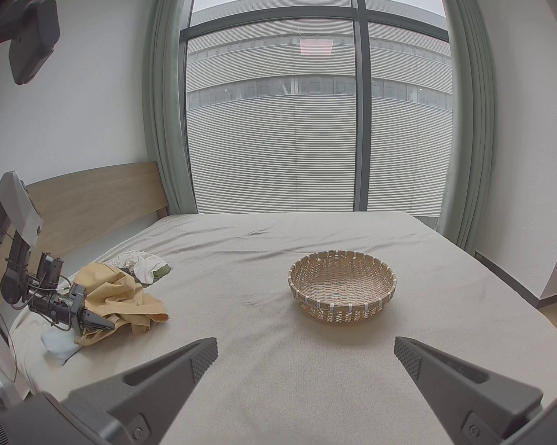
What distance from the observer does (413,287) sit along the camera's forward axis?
17.80 inches

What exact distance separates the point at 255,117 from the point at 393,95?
3.390 feet

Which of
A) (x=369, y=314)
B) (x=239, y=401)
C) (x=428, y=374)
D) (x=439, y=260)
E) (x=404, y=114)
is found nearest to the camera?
(x=428, y=374)

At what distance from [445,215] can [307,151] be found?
1.186 metres

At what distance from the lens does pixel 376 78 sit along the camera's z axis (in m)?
1.087

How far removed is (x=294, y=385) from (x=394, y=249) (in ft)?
2.179

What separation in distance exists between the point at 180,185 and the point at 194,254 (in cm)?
91.3

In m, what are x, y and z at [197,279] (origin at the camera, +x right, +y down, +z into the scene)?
(-0.285, 0.191, 0.624)

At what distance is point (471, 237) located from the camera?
3.474 ft

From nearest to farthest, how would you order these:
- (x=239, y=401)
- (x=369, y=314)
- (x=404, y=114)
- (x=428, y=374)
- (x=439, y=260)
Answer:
(x=428, y=374)
(x=239, y=401)
(x=369, y=314)
(x=439, y=260)
(x=404, y=114)

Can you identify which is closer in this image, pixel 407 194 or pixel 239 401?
pixel 239 401

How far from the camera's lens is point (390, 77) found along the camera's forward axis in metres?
1.060

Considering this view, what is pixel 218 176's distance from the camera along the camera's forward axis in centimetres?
157.2

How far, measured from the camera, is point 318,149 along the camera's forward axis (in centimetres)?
140.7

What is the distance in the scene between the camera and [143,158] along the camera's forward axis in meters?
1.400

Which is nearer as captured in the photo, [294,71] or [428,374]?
[428,374]

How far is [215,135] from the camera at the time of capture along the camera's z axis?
149.0 centimetres

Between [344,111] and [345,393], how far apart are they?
5.260ft

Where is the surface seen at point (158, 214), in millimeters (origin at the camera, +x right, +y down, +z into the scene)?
(-1051, -91, 1548)

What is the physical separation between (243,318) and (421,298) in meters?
0.481

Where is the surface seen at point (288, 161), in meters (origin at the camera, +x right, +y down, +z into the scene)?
(0.071, -0.475, 1.464)

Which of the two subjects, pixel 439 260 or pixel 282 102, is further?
pixel 282 102

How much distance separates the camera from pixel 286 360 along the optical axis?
309mm
